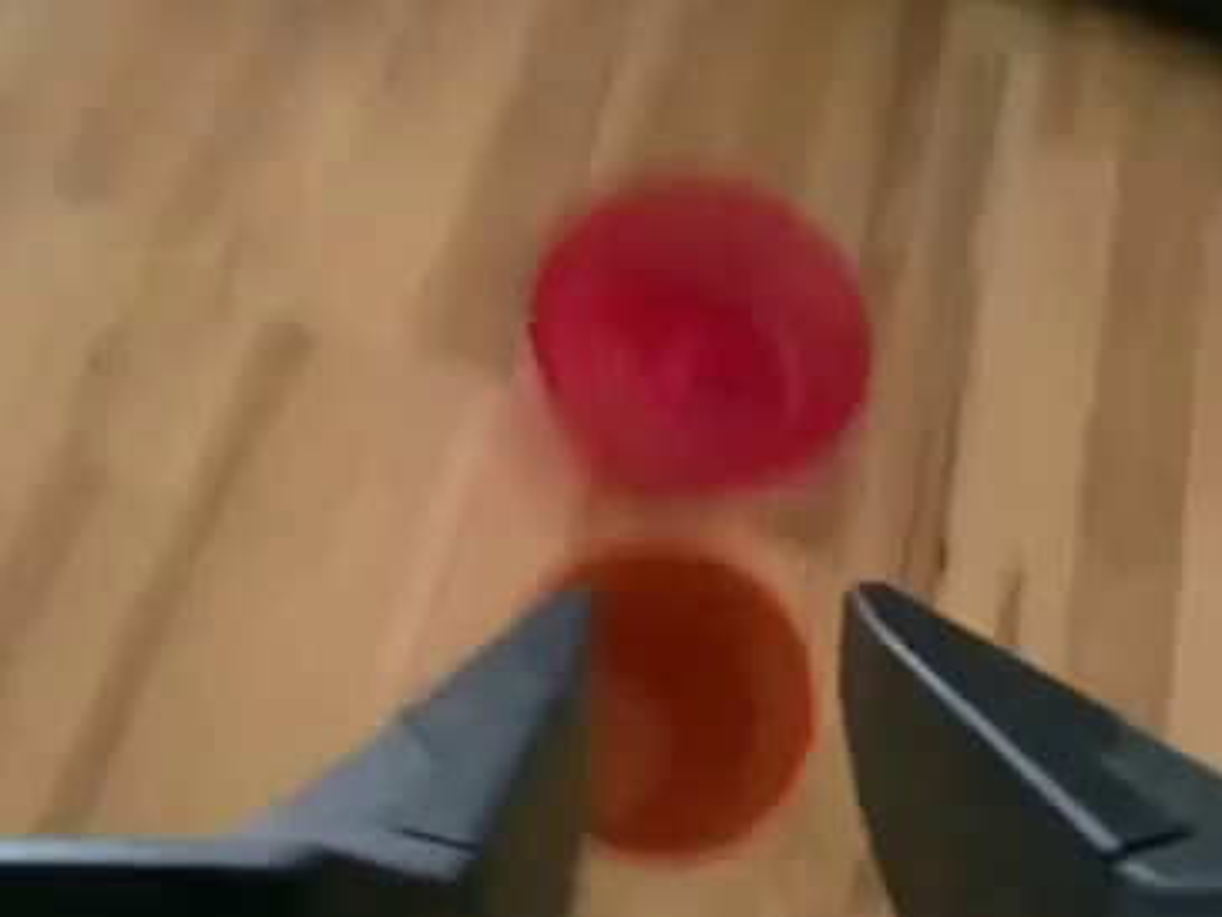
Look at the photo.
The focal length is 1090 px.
the red bowl near (699, 310) distance from viewpoint: 0.40 m
the red bowl near (699, 310) aperture needed: 0.12 m
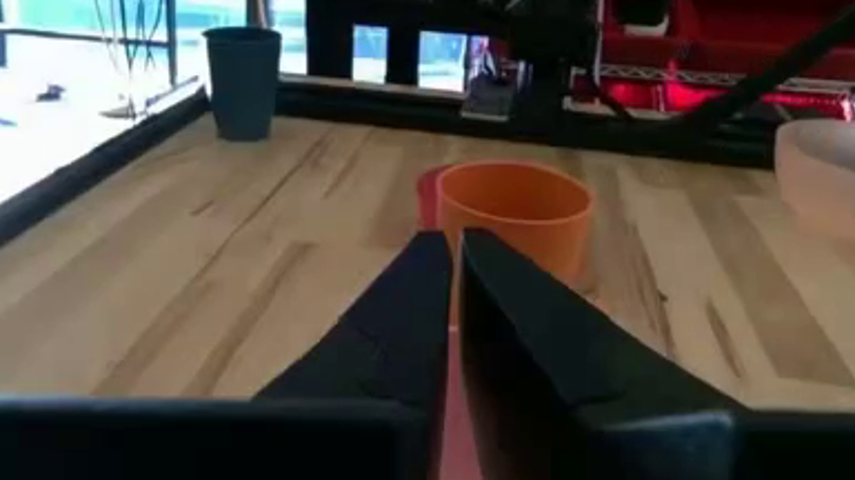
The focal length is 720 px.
the dark blue cup near (243, 47) distance from viewpoint: 0.68 m
the dark blue cup near (243, 47) aperture needed: 0.06 m
